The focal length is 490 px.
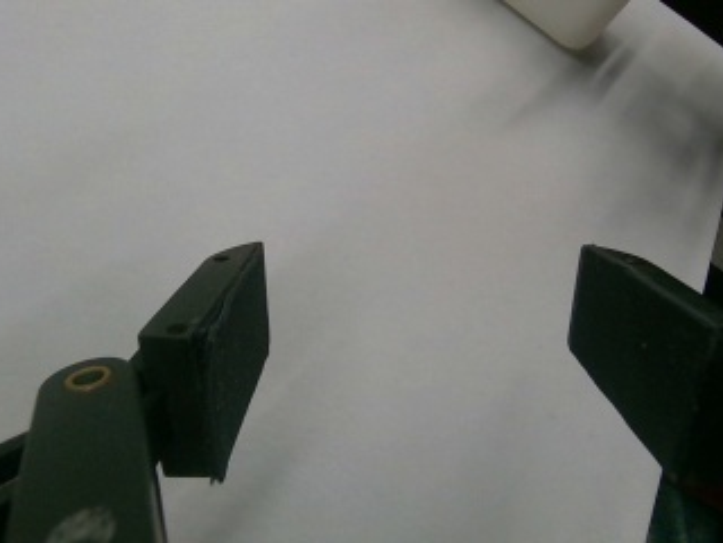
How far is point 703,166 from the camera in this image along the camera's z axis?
0.340 meters

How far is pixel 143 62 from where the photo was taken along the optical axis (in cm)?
21.6

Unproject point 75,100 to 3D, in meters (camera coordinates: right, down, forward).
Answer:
(-0.113, -0.067, 0.194)

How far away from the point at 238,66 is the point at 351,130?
61 millimetres

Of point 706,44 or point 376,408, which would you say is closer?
point 376,408

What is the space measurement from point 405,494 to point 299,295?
3.10 inches

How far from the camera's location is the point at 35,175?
17.3cm

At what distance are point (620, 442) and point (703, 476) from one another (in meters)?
0.144

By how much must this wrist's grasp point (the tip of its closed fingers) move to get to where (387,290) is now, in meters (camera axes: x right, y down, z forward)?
(-0.001, 0.006, 0.088)

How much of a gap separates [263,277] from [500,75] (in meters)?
0.262

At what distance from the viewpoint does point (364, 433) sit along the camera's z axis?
0.550 ft

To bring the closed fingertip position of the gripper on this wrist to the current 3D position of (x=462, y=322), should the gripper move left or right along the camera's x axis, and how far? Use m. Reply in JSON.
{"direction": "right", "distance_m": 0.030}

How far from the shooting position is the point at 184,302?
78 mm

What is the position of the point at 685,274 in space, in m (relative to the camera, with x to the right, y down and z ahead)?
(0.184, 0.002, 0.273)

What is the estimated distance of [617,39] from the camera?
1.285 ft

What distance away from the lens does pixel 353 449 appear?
0.537 feet

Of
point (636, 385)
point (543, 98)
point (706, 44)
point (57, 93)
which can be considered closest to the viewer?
point (636, 385)

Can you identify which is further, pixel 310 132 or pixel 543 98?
pixel 543 98

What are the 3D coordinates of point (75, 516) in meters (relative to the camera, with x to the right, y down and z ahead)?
(-0.027, 0.023, 0.046)

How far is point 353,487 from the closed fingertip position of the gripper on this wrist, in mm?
83

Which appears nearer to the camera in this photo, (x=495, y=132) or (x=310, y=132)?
(x=310, y=132)

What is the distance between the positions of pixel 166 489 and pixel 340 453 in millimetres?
53

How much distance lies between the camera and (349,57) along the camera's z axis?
0.265 meters

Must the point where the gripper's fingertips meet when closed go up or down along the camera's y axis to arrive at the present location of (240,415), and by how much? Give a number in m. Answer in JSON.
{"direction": "down", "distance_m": 0.023}

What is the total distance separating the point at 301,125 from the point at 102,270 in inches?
4.32

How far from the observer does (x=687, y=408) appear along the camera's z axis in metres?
0.073

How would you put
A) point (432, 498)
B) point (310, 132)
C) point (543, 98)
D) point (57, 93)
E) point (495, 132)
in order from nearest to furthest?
point (432, 498) → point (57, 93) → point (310, 132) → point (495, 132) → point (543, 98)
